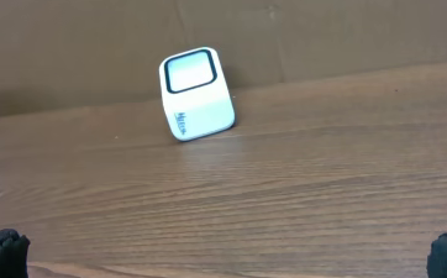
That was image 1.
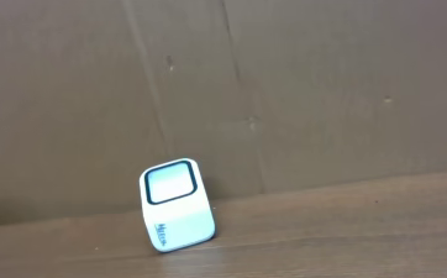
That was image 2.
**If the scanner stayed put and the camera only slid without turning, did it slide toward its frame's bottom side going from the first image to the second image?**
No

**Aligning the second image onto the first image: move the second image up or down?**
Up

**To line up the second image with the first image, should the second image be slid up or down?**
Up

